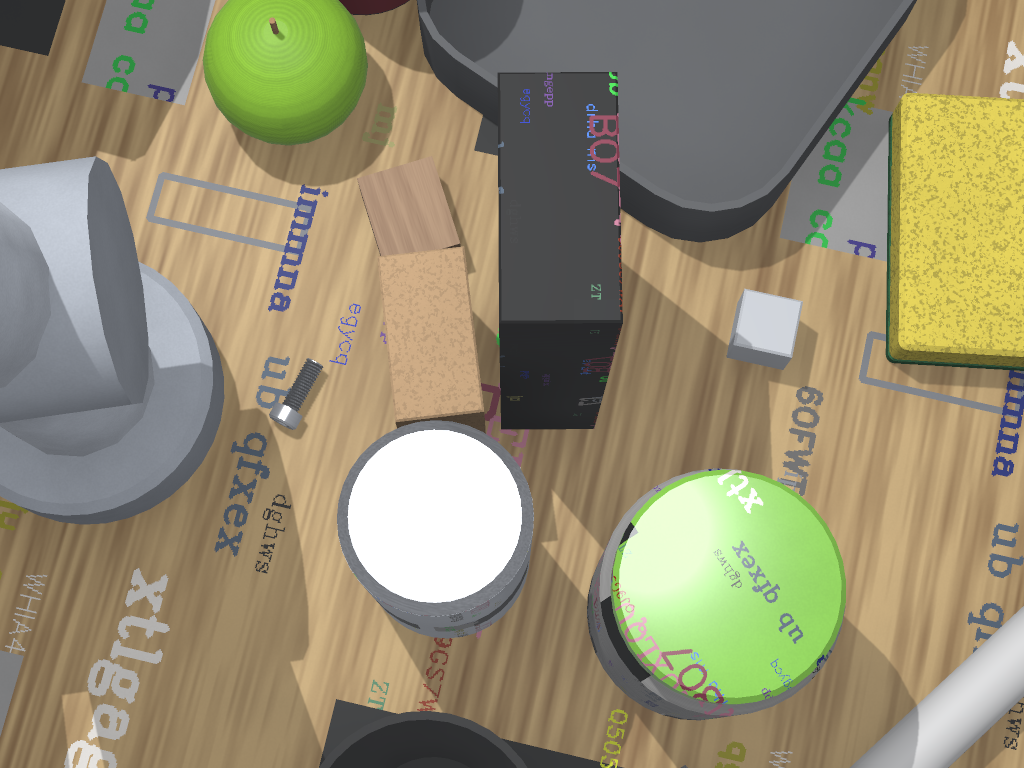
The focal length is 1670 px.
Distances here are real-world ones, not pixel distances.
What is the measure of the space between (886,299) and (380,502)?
0.256 metres

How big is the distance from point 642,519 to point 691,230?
0.173m

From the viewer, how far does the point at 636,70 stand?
2.354 ft

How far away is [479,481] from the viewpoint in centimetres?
55.9

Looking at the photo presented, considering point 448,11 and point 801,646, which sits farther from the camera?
point 448,11

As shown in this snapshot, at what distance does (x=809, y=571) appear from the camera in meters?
0.556

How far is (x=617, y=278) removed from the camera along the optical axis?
0.518 m

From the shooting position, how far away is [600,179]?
52.4cm

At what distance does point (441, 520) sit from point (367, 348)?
15.5 centimetres

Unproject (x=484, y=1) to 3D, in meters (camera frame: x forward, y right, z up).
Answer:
(0.724, -0.012, 0.166)

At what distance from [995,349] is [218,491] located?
12.52 inches

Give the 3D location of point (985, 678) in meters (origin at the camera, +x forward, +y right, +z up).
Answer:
(0.642, 0.182, -0.113)

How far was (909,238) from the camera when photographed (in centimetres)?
67.7

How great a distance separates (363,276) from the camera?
0.701 m

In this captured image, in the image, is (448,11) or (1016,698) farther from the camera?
(448,11)

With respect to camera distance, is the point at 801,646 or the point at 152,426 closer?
the point at 801,646

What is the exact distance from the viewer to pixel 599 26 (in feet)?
2.368
